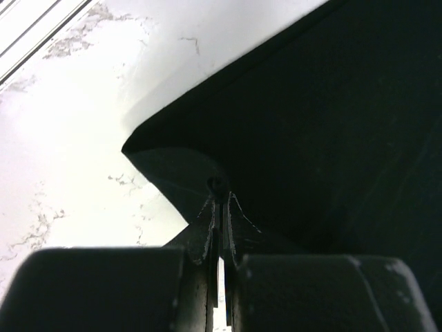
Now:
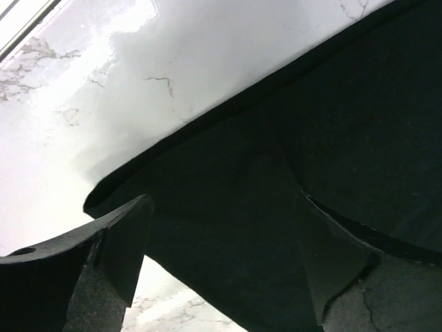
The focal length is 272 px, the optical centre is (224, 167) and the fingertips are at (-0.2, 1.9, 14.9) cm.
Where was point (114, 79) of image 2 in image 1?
[155, 38]
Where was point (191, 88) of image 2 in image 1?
[213, 47]
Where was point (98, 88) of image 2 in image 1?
[142, 46]
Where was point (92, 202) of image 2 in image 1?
[127, 144]
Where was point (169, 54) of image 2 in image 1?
[198, 20]
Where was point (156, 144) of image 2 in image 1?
[183, 95]
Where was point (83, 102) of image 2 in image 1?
[129, 57]
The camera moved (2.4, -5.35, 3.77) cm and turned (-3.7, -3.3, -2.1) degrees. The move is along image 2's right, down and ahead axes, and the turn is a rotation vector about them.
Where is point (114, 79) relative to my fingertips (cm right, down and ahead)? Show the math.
In image 1: (155, 38)
Lens distortion: small
Without the rotation = (155, 38) rotated by (3.7, 3.3, 2.1) degrees = (175, 15)
Shift in y = 15 − 79 = -64 px
Pixels from centre = 15 − 167 = -152 px
Depth = (focal length × move down − pixels from centre × move ahead) ÷ shift = (272 × (-5.35) − (-152) × 3.77) ÷ (-64) = (-1455.2 − (-573.04)) ÷ (-64) = -882.16 ÷ (-64) = 13.8 cm
Right of the camera = (x − centre x) × depth ÷ focal length = (114 − 224) × 13.8 ÷ 272 = -5.6 cm
Down from the camera = (y − centre y) × depth ÷ focal length = (79 − 167) × 13.8 ÷ 272 = -4.5 cm
Offset = (right, down, depth) − fingertips = (-5.6, -4.5, 13.8) − (-0.2, 1.9, 14.9) = (-5.4, -6.4, -1.1) cm
Would the fingertips close on that exact spot? no
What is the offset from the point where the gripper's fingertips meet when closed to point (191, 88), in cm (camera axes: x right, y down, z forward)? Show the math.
In image 1: (213, 47)
Lens distortion: small
Without the rotation = (213, 47) rotated by (3.7, 3.3, 2.1) degrees = (233, 25)
Shift in y = 25 − 88 = -63 px
Pixels from centre = 25 − 167 = -142 px
Depth = (focal length × move down − pixels from centre × move ahead) ÷ shift = (272 × (-5.35) − (-142) × 3.77) ÷ (-63) = (-1455.2 − (-535.34)) ÷ (-63) = -919.86 ÷ (-63) = 14.6 cm
Right of the camera = (x − centre x) × depth ÷ focal length = (191 − 224) × 14.6 ÷ 272 = -1.8 cm
Down from the camera = (y − centre y) × depth ÷ focal length = (88 − 167) × 14.6 ÷ 272 = -4.2 cm
Offset = (right, down, depth) − fingertips = (-1.8, -4.2, 14.6) − (-0.2, 1.9, 14.9) = (-1.6, -6.1, -0.3) cm
Would the fingertips close on that exact spot? no
